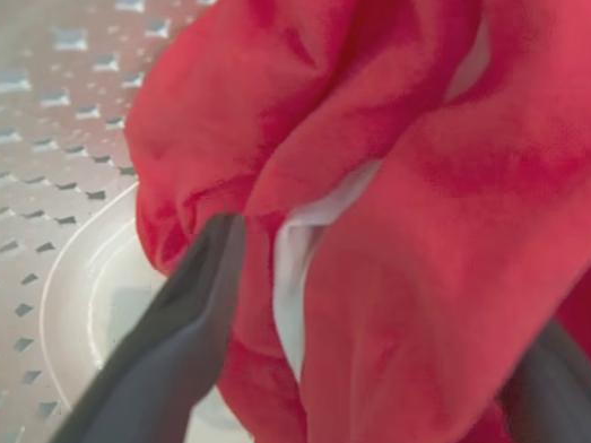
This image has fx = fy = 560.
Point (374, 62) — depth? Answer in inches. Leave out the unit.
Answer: 3.2
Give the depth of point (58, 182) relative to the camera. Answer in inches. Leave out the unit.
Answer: 5.7
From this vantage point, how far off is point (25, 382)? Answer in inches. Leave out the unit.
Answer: 6.8
